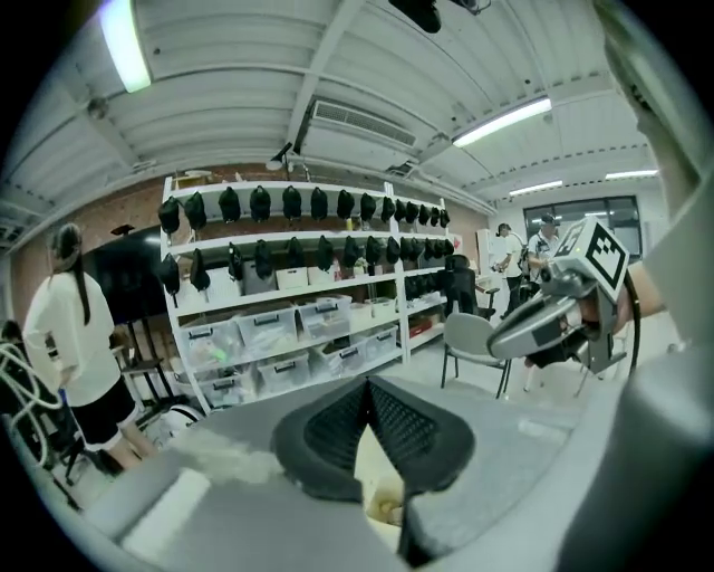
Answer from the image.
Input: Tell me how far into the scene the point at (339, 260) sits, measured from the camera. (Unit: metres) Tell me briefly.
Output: Roughly 1.52 m from the viewpoint.
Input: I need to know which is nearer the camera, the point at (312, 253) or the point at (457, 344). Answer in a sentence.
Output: That would be the point at (457, 344).
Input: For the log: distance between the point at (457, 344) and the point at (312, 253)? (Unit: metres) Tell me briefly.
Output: roughly 1.60 m
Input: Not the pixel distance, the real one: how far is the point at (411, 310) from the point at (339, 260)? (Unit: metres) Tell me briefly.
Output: Best guess: 0.94 m.
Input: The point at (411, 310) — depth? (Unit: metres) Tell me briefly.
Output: Around 1.81 m.
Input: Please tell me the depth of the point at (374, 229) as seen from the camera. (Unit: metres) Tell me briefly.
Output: Roughly 1.93 m.
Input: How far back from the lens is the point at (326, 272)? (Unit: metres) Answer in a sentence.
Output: It's about 1.39 m away.
